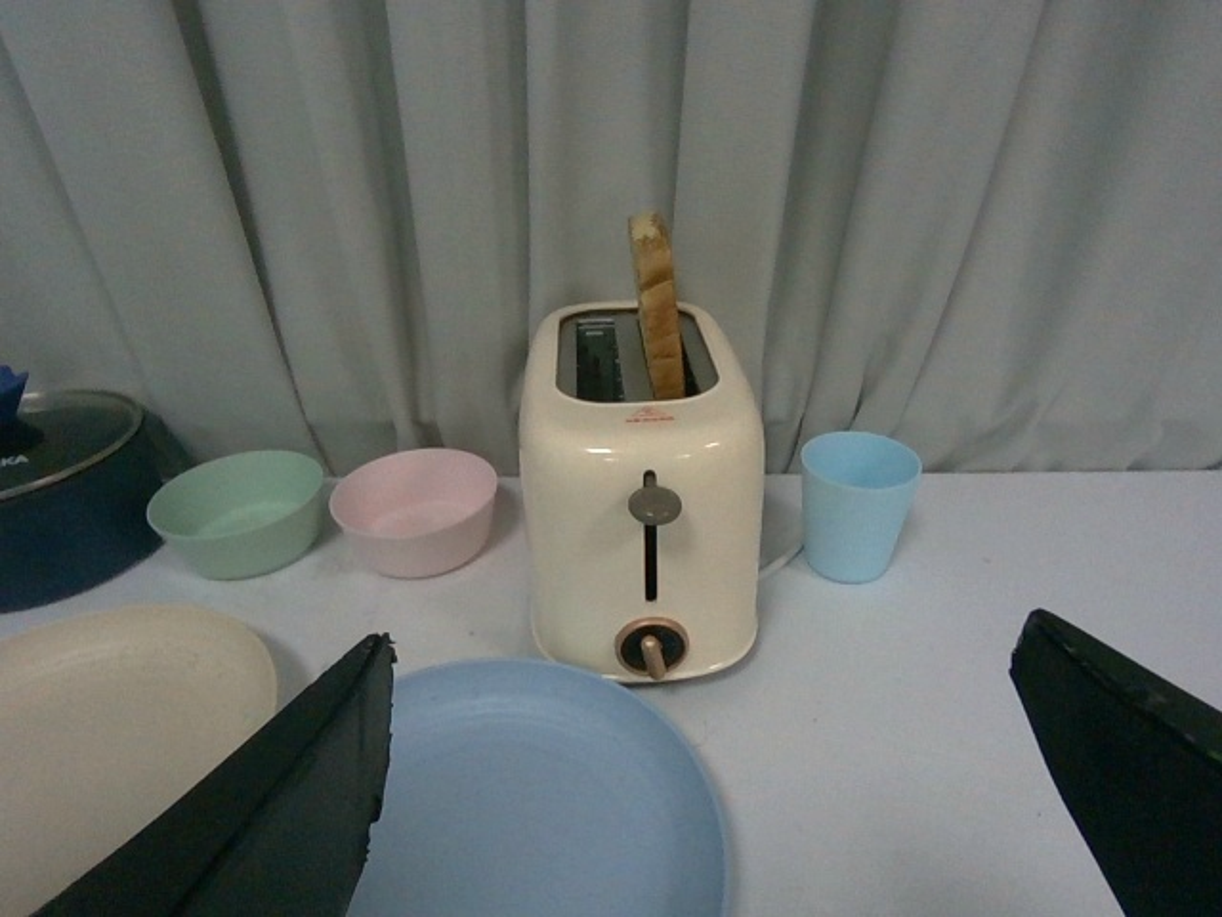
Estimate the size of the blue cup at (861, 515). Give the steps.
Actual size ≈ 10.1 cm
Endpoints: (861, 432), (861, 581)
Size in pixels = 581 - 432 = 149 px
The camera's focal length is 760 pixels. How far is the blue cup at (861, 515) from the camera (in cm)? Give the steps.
Distance = focal length × actual size / size in pixels = 760 × 10.1 / 149 = 51.5 cm
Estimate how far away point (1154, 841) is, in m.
0.076
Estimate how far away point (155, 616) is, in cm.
46.3
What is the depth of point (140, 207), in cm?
49.2
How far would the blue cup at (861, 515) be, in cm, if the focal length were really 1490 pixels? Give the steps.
Distance = focal length × actual size / size in pixels = 1490 × 10.1 / 149 = 101.0 cm
